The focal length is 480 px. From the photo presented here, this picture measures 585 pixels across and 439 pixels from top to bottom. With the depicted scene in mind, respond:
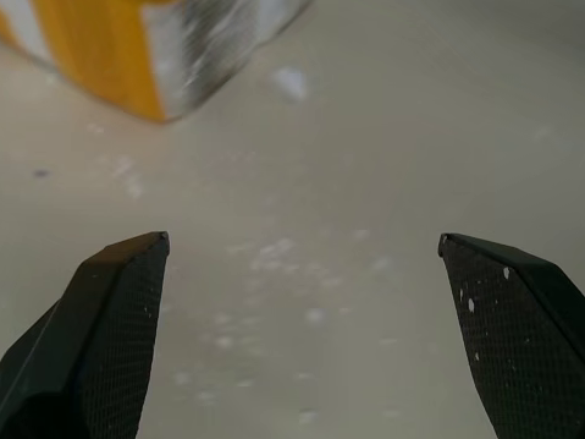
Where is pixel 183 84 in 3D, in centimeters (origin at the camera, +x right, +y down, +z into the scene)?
(-5.2, -6.5, 22.8)

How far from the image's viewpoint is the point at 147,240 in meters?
0.097

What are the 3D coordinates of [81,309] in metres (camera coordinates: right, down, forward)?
(-0.030, 0.013, 0.066)

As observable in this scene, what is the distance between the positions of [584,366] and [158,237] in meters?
0.075

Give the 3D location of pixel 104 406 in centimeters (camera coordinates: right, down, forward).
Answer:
(-2.6, 2.6, 6.4)

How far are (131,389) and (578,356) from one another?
64 mm

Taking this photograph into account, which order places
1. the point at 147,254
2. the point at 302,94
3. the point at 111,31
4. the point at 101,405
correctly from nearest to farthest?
the point at 101,405, the point at 147,254, the point at 111,31, the point at 302,94

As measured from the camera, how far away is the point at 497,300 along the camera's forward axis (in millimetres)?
84

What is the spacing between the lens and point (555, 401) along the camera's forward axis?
0.068 metres

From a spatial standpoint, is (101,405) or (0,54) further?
(0,54)

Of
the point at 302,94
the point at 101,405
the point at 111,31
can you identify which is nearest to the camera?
the point at 101,405

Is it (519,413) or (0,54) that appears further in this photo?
(0,54)

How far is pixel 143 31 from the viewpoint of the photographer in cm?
18.4

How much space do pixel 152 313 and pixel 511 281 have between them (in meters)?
0.063

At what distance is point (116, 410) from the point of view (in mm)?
68

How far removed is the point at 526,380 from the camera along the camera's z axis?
7.5 cm

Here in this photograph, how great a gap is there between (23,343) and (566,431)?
74 millimetres

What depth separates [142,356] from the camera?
0.082 meters

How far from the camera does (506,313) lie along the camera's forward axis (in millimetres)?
81

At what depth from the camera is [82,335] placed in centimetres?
6.2

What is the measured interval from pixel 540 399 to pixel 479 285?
2.4 cm

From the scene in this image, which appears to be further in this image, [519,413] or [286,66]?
[286,66]

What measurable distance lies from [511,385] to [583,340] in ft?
0.055
